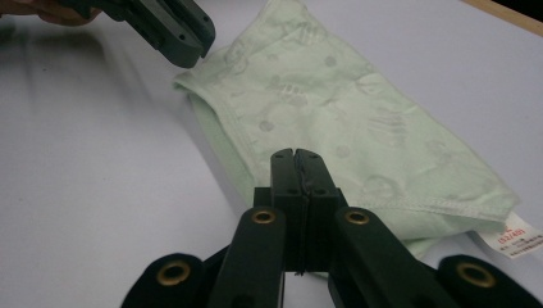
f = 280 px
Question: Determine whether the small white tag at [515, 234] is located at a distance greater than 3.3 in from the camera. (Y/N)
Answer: Y.

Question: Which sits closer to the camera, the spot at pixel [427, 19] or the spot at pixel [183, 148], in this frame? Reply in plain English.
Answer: The spot at pixel [183, 148] sits closer.

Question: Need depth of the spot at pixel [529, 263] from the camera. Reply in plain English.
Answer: It's roughly 4.7 in from the lens.

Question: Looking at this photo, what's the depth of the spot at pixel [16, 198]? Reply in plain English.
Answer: Depth: 5.7 in.

